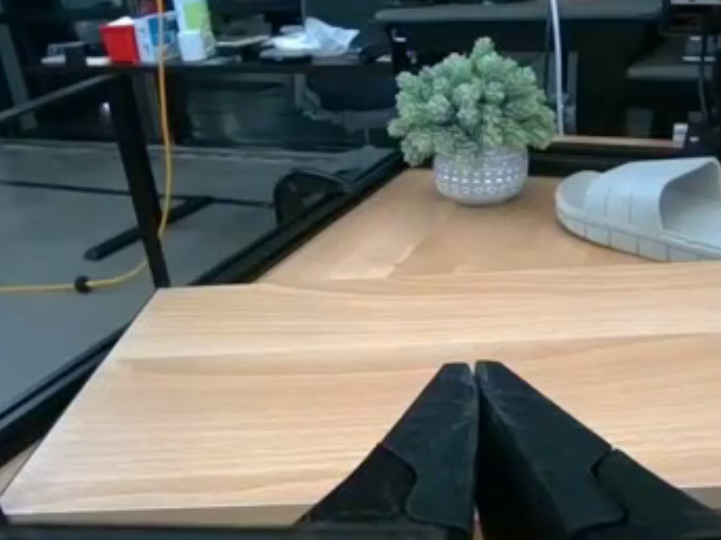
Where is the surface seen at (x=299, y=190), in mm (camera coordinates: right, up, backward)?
(-61, 81, -702)

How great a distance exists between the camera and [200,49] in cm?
219.0

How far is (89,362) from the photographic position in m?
0.427

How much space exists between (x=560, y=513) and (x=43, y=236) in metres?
3.313

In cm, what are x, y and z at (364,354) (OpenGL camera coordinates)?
(0.3, -4.5, -36.3)

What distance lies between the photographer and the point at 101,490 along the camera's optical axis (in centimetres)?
28.6

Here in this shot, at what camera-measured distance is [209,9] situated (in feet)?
7.218

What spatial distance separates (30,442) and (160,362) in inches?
3.44

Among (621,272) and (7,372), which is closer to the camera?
(621,272)

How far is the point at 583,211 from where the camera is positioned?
563 millimetres

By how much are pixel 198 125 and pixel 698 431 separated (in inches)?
148.37

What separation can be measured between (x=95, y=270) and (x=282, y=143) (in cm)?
127.7

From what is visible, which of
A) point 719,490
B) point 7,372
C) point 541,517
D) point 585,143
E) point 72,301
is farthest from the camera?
point 72,301

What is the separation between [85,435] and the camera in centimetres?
32.3

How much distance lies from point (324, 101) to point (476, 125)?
2560 millimetres

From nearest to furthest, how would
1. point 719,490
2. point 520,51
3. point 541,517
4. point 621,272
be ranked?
point 541,517 < point 719,490 < point 621,272 < point 520,51

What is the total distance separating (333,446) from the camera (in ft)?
0.972

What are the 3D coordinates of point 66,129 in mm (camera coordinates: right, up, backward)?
(-1739, 835, -4156)

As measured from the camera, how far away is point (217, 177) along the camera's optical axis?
11.443 ft

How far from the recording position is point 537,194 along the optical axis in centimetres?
68.7

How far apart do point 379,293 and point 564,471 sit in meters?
0.359

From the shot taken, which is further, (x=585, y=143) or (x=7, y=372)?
(x=7, y=372)

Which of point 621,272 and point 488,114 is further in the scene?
point 488,114
